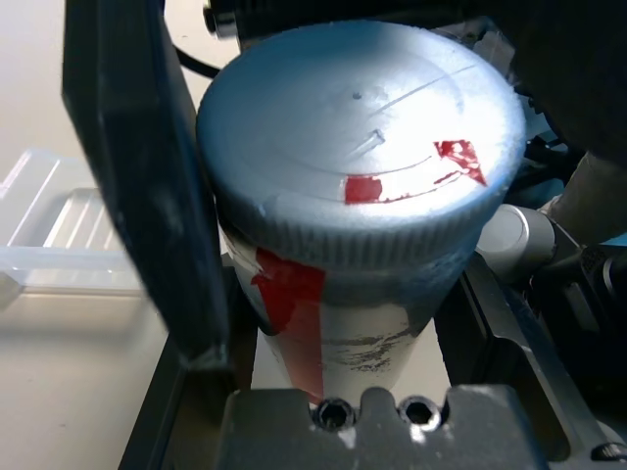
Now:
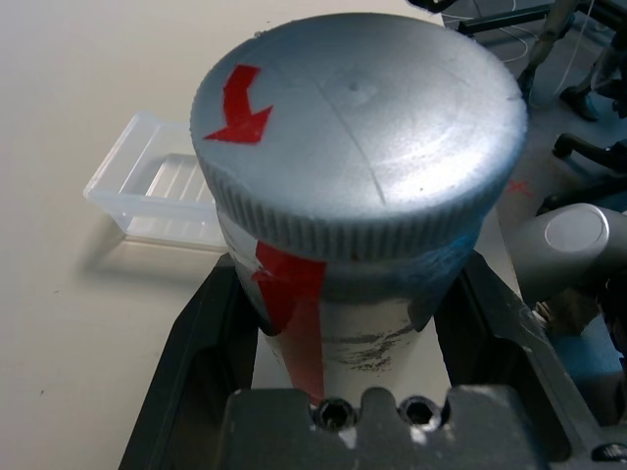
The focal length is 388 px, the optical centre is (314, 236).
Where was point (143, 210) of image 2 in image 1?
[41, 262]
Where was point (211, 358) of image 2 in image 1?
on the gripper
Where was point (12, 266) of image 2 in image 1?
out of view
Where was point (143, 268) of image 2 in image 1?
[47, 325]
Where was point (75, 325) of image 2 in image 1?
out of view
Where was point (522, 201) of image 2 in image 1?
hidden
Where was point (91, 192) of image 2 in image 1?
out of view
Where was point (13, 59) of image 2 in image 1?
out of view
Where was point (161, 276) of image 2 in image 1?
[68, 331]
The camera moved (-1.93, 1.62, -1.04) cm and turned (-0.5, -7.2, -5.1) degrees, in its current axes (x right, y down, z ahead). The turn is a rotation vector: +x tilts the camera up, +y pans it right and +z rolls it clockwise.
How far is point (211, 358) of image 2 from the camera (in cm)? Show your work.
In image 1: it moves with the camera, so can't triangulate
Estimated depth ≈ 8.3 cm
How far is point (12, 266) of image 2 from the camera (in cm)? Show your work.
In image 1: out of view, so can't triangulate
Estimated depth ≈ 25.1 cm
